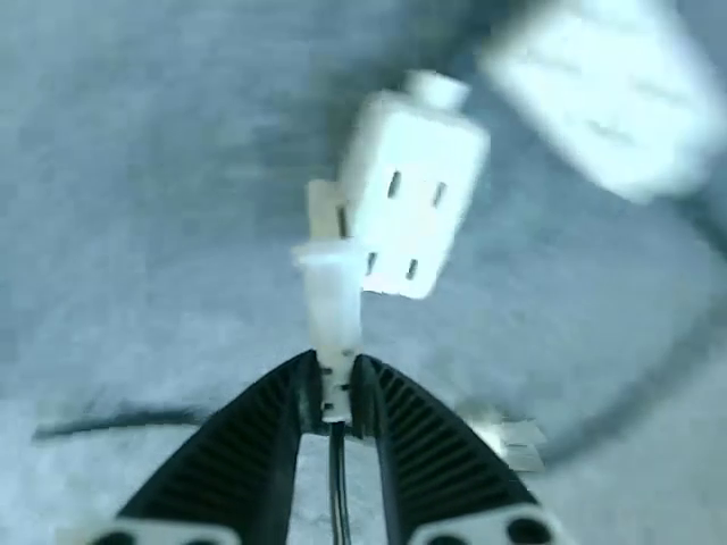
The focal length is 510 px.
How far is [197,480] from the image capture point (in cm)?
8.5

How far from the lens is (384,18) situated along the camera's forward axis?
128 millimetres

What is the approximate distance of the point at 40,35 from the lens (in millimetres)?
131

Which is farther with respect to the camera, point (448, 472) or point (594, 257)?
point (594, 257)

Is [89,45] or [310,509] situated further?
[310,509]

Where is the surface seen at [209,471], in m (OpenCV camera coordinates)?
(-0.028, 0.034, 0.087)

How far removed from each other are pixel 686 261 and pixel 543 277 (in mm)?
44

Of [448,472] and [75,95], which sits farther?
[75,95]

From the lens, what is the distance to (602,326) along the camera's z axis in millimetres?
172

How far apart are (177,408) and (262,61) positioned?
12.5 cm

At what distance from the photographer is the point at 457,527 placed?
76mm

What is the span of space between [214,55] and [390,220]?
0.06m

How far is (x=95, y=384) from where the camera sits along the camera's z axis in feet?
0.60

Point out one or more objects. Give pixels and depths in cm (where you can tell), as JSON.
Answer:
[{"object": "white square outlet socket", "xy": [416, 210], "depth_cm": 13.3}, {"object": "white two-prong plug", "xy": [328, 302]}]

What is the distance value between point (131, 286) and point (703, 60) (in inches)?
6.95

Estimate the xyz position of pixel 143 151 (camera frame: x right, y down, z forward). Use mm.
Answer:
(-65, -34, 144)

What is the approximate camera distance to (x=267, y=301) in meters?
0.17

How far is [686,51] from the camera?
0.432 feet
